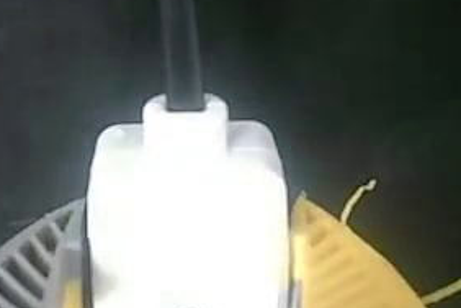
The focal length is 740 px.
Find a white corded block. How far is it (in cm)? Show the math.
Location: (185, 202)
Edge pixels: (92, 265), (288, 256)
Span in the image = sqrt((288 - 92)^2 + (265 - 256)^2) = 196 px
Physical span ≈ 3.0 cm
Distance = focal length * physical span / span in the image = 740 * 3.0 / 196 = 11.3 cm
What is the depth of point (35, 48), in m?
0.13
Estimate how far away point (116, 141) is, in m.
0.12
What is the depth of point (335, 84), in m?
0.14
